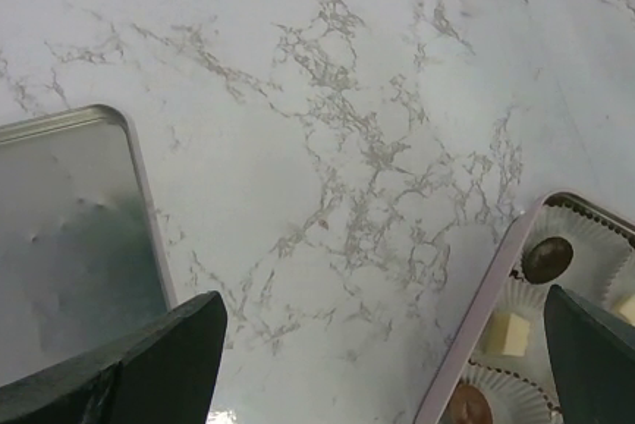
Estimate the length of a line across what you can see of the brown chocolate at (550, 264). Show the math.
Actual size ≈ 2.5 cm
Endpoints: (536, 244), (558, 276)
Size in pixels = sqrt((558 - 536)^2 + (276 - 244)^2) = 39 px
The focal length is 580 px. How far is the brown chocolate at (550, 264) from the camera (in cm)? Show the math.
Distance = focal length * actual size / size in pixels = 580 * 2.5 / 39 = 37.2 cm
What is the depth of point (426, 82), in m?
0.425
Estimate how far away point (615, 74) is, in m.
0.447
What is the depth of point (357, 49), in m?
0.426
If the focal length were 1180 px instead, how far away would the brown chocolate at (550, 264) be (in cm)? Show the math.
Distance = focal length * actual size / size in pixels = 1180 * 2.5 / 39 = 75.6 cm
